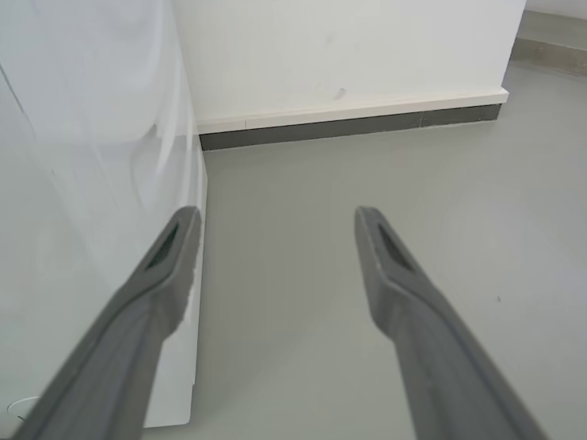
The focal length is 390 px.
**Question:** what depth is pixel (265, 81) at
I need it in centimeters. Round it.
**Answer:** 79 centimeters

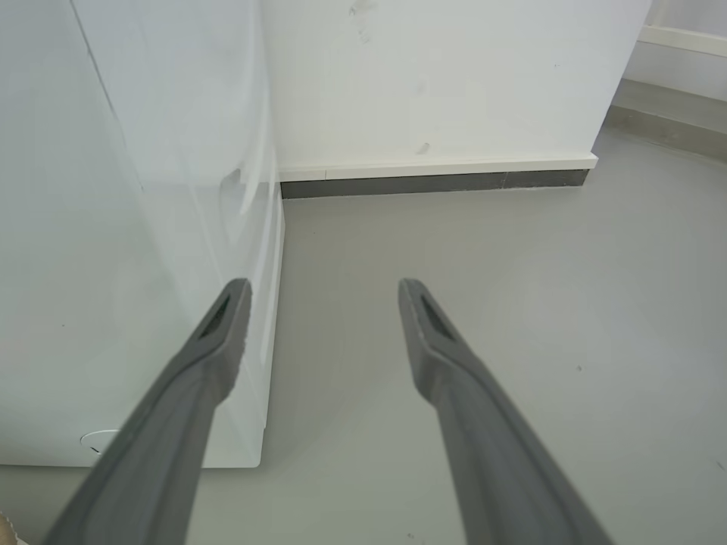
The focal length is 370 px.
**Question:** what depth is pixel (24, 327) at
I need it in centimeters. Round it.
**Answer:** 21 centimeters

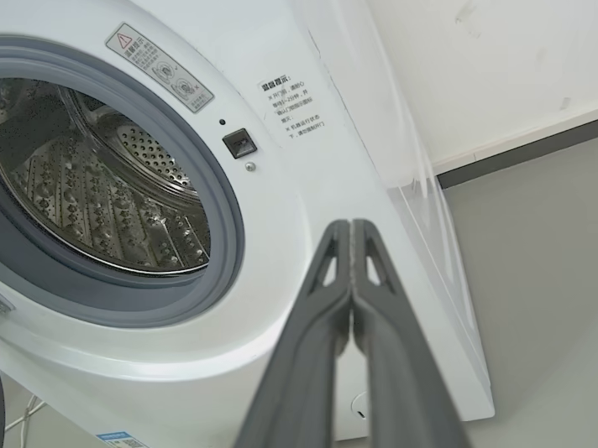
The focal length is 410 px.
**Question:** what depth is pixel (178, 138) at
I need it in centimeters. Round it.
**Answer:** 36 centimeters

